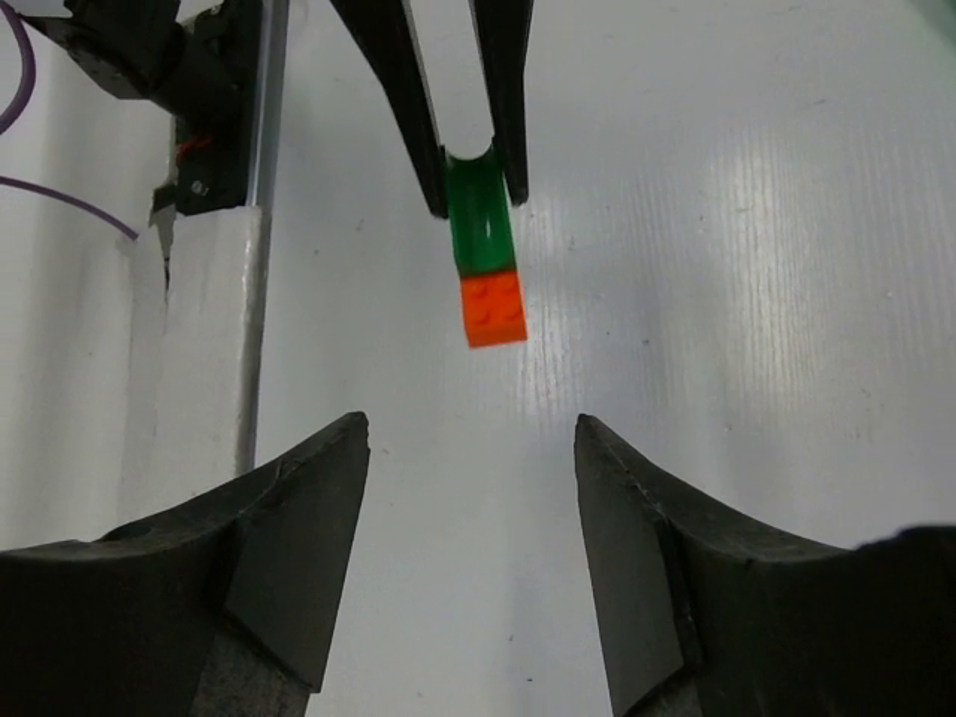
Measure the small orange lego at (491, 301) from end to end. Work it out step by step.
Real size: about 1.8 cm
Endpoints: (487, 275), (498, 344)
Size in pixels = sqrt((498 - 487)^2 + (344 - 275)^2) = 70 px
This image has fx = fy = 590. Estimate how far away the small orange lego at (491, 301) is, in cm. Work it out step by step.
Distance from the camera = focal length * real size / size in pixels = 590 * 1.8 / 70 = 15.2 cm
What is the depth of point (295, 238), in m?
0.448
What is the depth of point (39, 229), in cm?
58.8
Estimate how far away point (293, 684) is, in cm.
9.7
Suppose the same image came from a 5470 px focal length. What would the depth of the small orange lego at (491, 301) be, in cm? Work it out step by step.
Distance from the camera = focal length * real size / size in pixels = 5470 * 1.8 / 70 = 140.7 cm
